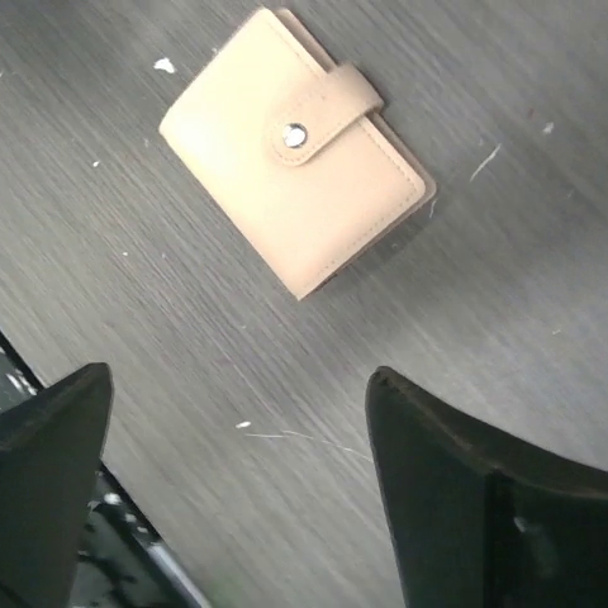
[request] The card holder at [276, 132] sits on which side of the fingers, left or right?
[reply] right
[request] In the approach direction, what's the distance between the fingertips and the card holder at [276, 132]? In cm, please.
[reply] roughly 12.2 cm
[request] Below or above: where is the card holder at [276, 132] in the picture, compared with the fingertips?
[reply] above
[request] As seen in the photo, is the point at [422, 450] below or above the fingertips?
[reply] below
